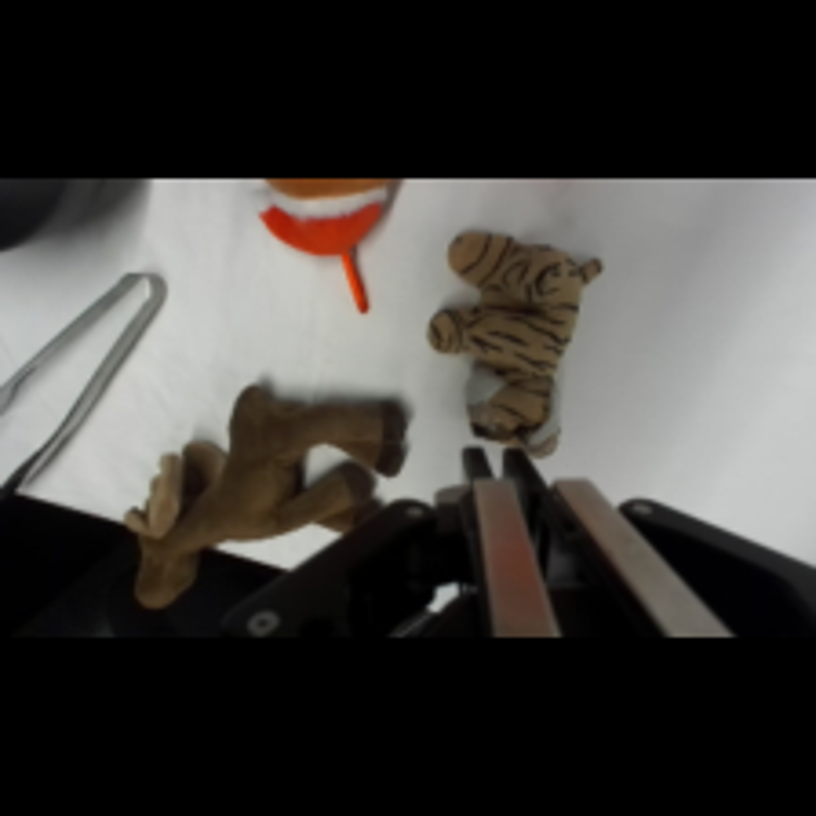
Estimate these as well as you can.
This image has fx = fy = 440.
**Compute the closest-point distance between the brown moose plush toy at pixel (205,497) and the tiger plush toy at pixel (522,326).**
46 mm

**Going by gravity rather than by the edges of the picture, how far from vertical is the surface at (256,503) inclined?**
88°

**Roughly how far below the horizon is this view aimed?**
72°

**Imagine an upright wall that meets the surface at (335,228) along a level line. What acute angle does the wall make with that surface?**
43°

